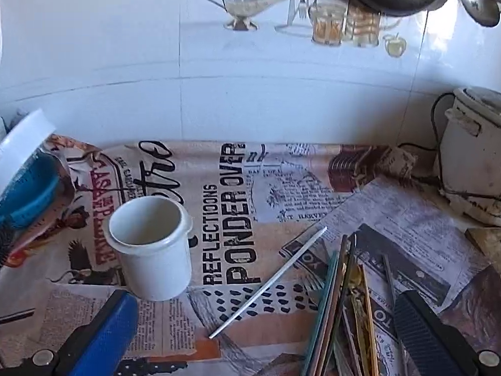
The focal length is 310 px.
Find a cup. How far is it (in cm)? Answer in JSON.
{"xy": [150, 252], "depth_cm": 27.0}
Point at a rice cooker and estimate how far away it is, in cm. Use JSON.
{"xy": [498, 154], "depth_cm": 39.7}
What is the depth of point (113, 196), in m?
0.470
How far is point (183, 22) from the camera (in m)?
0.400
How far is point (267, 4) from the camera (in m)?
0.404
